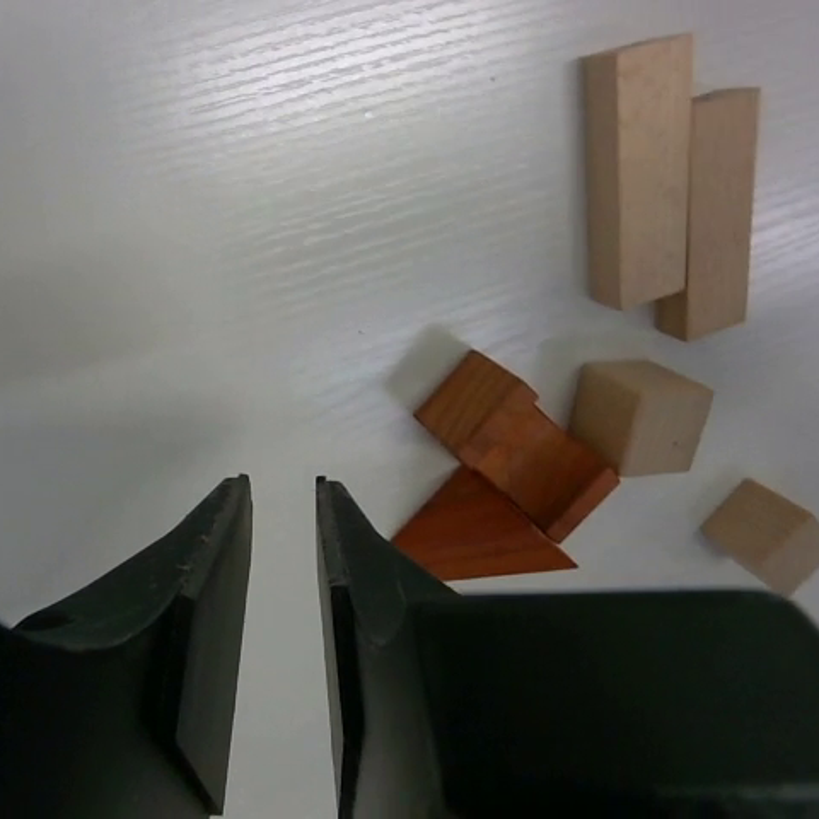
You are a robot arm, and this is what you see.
Pick the item nearer the photo's left edge: the reddish-brown block near (468, 533) or the pale wood block near (638, 86)? Answer: the reddish-brown block
The pale tan cube near (638, 413) gets reached by a sideways scan starting at the image centre if the scan goes which way, left or right? Answer: right
If the pale wood block near (638, 86) stays put and the reddish-brown block near (468, 533) is nudged so they separate, which way is the reddish-brown block near (468, 533) nudged, right or left, as the camera sees it? Answer: left
Taking the top-left corner as the origin, which would have the minimum y pixel coordinate, the pale tan cube near (638, 413) or the pale wood block near (638, 86)? Answer: the pale wood block
If the gripper needs to retreat from the pale tan cube near (638, 413), does it go left or right from the camera's viewpoint? Answer: left
